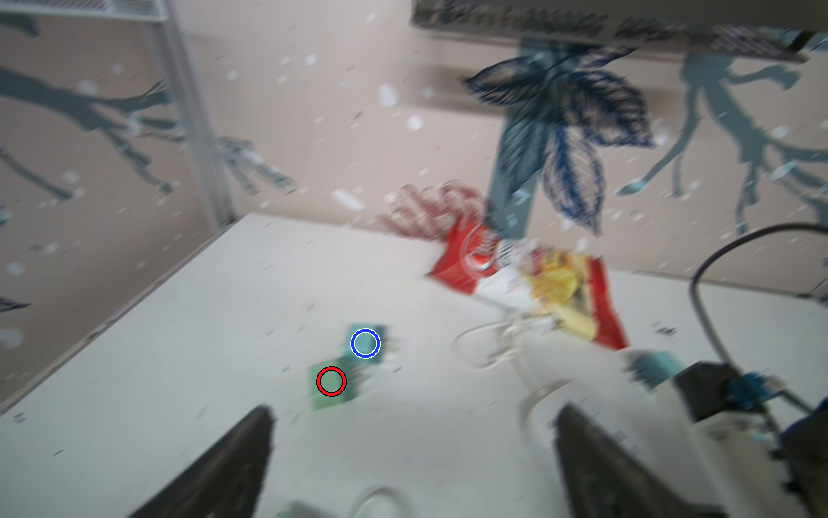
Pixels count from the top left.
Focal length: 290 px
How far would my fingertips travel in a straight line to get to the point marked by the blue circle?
27.4 centimeters.
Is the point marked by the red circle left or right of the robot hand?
Left.
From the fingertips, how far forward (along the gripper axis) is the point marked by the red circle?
16.4 centimeters.
